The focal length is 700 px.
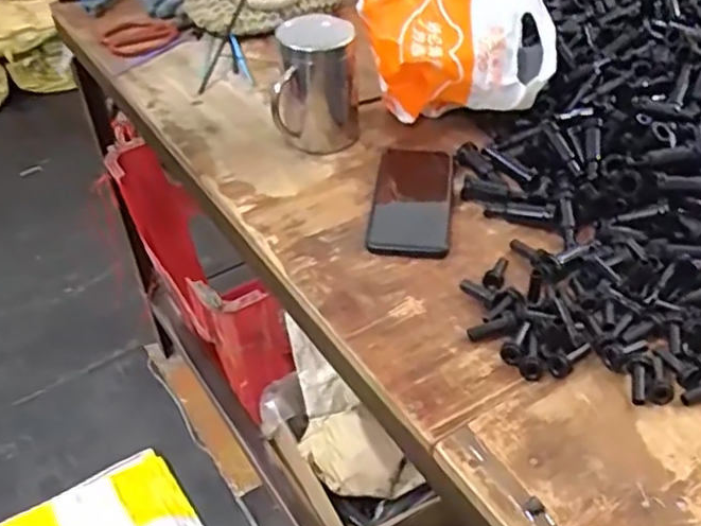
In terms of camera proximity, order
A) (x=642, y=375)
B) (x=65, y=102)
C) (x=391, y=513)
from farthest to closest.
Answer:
1. (x=65, y=102)
2. (x=391, y=513)
3. (x=642, y=375)

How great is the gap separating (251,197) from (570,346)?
1.084 feet

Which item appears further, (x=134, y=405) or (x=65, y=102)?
(x=65, y=102)

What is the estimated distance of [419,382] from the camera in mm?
514

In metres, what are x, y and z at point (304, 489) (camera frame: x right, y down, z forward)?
(-0.065, 0.332, 1.032)

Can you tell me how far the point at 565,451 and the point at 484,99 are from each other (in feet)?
1.254

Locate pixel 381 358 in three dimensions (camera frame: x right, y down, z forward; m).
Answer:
(0.024, 0.073, 0.532)

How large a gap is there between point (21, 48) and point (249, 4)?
1.358 meters

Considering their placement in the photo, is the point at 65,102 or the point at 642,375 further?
the point at 65,102

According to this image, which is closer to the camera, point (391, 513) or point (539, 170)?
point (539, 170)

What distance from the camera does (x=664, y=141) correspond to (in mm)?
641

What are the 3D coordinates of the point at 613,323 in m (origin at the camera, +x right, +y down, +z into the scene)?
(0.207, 0.048, 0.537)

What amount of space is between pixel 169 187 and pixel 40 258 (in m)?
0.539

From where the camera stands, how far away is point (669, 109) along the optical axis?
0.682 m

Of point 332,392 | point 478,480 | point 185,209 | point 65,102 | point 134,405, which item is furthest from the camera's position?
point 65,102

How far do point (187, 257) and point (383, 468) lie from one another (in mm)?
659

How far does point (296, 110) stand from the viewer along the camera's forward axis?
0.726 metres

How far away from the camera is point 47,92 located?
7.223ft

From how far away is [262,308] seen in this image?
968 mm

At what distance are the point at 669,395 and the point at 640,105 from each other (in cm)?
33.5

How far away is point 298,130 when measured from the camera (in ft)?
2.445

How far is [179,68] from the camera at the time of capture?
0.882m

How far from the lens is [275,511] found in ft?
3.997
